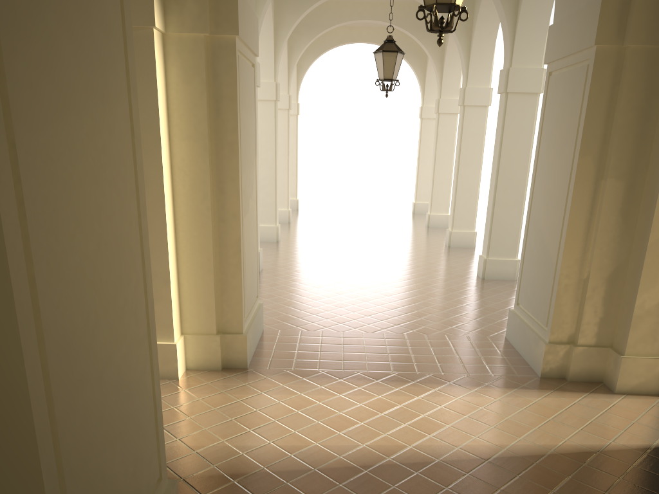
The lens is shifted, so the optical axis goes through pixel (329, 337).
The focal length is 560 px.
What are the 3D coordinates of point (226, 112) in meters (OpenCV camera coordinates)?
(-1.07, -2.34, 5.88)

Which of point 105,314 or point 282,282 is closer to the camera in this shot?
point 105,314

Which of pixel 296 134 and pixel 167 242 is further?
pixel 296 134

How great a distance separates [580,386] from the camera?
6514 mm

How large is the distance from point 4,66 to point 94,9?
835mm

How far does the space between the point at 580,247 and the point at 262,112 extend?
10323 mm

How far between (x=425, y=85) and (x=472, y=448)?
19177mm

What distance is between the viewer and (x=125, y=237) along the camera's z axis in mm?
2858

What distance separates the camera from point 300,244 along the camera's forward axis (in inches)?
595

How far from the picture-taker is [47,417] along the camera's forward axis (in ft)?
6.97

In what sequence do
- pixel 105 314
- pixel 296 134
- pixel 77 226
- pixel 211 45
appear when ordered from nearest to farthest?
pixel 77 226
pixel 105 314
pixel 211 45
pixel 296 134

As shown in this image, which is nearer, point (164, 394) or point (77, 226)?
point (77, 226)

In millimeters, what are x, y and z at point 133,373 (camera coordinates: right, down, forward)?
(-1053, 196, 3027)

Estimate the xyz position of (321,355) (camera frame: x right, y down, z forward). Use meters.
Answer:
(-0.10, 0.24, 7.24)

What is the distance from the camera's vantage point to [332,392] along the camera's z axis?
20.2 feet

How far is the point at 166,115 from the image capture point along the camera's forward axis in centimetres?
575

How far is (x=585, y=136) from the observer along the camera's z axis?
5.89 m

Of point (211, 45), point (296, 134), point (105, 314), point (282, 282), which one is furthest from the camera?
point (296, 134)

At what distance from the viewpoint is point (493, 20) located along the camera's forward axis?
13196mm

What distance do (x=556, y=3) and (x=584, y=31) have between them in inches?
45.5

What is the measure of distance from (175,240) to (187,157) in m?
0.89

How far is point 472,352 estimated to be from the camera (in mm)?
7503

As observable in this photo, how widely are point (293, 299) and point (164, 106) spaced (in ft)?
14.9
